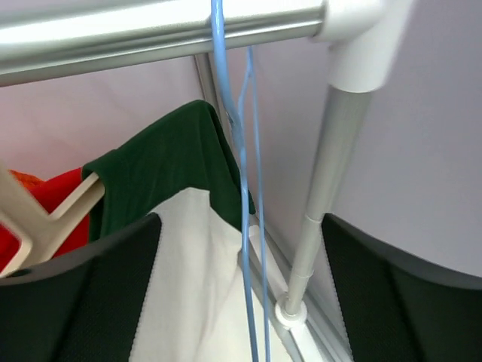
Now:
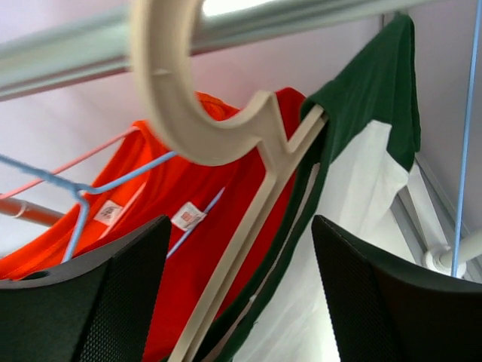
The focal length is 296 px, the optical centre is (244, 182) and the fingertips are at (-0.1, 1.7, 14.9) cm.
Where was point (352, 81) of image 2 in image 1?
[136, 152]
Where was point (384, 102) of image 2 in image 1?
[196, 171]
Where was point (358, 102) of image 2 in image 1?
[155, 170]
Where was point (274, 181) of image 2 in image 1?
[30, 249]
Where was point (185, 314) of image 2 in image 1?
out of view
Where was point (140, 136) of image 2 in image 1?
out of view
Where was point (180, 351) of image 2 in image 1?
out of view
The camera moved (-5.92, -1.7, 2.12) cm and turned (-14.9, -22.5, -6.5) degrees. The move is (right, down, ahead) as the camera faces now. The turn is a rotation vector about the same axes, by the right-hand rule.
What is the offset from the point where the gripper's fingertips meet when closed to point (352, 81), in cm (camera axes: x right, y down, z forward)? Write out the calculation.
Match in image 1: (136, 152)
Lens distortion: small
Corrected for the turn = (136, 152) rotated by (14.9, 22.5, 6.5) degrees = (263, 68)
Parallax in x = 263 - 352 = -89 px
Pixels from centre = 263 - 244 = 19 px
Depth = (focal length * move right - pixels from centre * move ahead) / parallax = (296 * (-5.92) - 19 * 2.12) / (-89) = (-1752.32 - 40.28) / (-89) = -1792.6 / (-89) = 20.1 cm
Right of the camera = (x - centre x) * depth / focal length = (352 - 244) * 20.1 / 296 = 7.3 cm
Down from the camera = (y - centre y) * depth / focal length = (81 - 182) * 20.1 / 296 = -6.9 cm
From the fingertips = (right, down, depth) - fingertips = (7.3, -6.9, 20.1) - (-0.1, 1.7, 14.9) = (7.4, -8.6, 5.2) cm
If I closed now, would that point be between the fingertips? no
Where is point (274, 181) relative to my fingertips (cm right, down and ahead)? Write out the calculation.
Match in image 1: (30, 249)
Lens distortion: small
Corrected for the turn = (30, 249) rotated by (14.9, 22.5, 6.5) degrees = (175, 151)
Parallax in x = 175 - 274 = -99 px
Pixels from centre = 175 - 244 = -69 px
Depth = (focal length * move right - pixels from centre * move ahead) / parallax = (296 * (-5.92) - (-69) * 2.12) / (-99) = (-1752.32 - (-146.28)) / (-99) = -1606.04 / (-99) = 16.2 cm
Right of the camera = (x - centre x) * depth / focal length = (274 - 244) * 16.2 / 296 = 1.6 cm
Down from the camera = (y - centre y) * depth / focal length = (181 - 182) * 16.2 / 296 = -0.1 cm
From the fingertips = (right, down, depth) - fingertips = (1.6, -0.1, 16.2) - (-0.1, 1.7, 14.9) = (1.7, -1.8, 1.3) cm
If I closed now, would that point be between the fingertips? no
